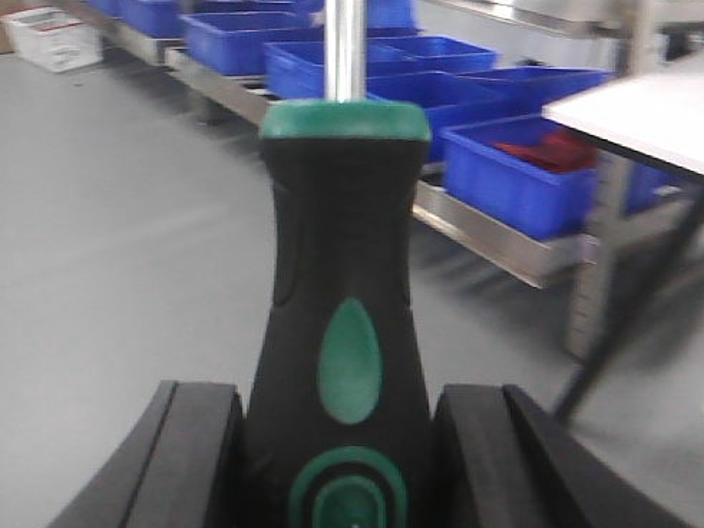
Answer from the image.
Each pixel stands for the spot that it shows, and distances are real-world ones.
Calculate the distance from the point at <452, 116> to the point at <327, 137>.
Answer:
Approx. 6.1 ft.
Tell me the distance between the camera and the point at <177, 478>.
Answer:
Approx. 0.3 ft.
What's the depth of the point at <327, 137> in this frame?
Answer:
Approx. 0.3 ft.
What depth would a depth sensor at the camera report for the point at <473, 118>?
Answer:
Approx. 6.4 ft.
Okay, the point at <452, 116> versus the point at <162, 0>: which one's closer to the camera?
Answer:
The point at <452, 116>.
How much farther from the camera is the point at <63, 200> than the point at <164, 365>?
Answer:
Approx. 2.4 ft.
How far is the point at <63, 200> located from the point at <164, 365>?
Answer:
Approx. 3.4 ft.
